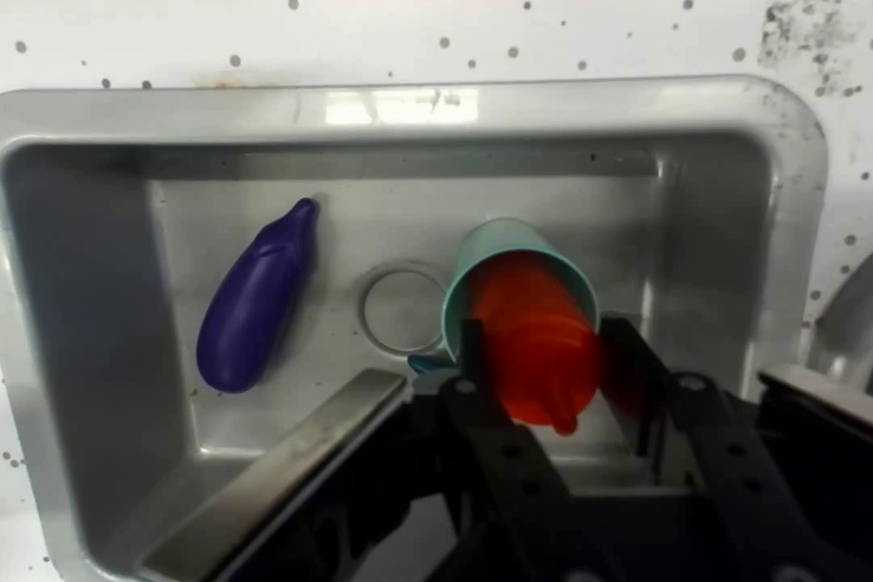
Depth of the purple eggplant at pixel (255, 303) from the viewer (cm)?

About 24.3 centimetres

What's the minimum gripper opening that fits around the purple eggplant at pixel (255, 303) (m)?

About 0.031 metres

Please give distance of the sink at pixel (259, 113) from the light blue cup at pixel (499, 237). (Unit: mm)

About 89 millimetres

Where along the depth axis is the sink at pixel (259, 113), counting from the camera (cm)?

About 16.8 centimetres

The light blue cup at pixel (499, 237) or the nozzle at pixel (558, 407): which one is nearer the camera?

The nozzle

